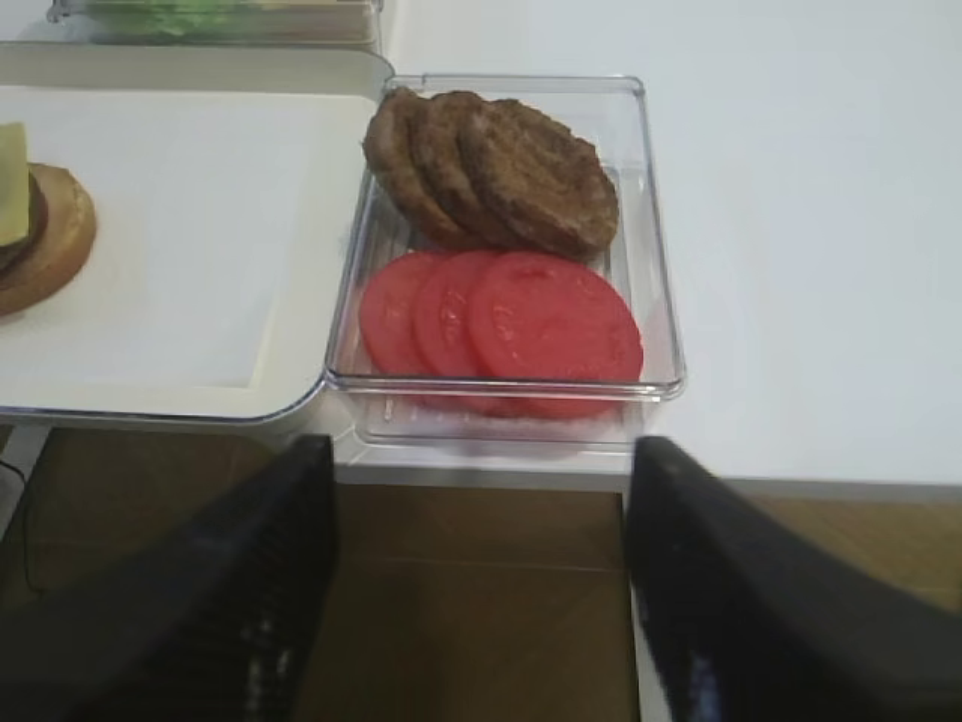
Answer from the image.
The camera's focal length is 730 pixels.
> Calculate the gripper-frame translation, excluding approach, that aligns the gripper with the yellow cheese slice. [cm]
left: 21.3; up: 1.4
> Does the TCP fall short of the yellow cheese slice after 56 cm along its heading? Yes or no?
no
